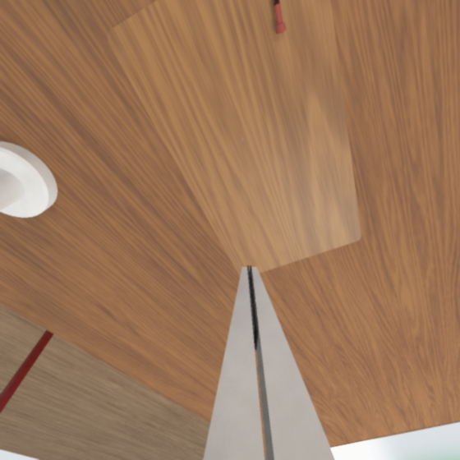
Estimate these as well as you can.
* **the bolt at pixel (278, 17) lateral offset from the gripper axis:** 3.3cm right
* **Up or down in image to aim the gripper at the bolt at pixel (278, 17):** up
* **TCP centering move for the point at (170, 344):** 14.0cm left, then 38.1cm down
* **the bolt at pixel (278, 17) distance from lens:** 20.4cm
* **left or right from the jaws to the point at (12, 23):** left
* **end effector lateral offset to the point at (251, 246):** 2.3cm right
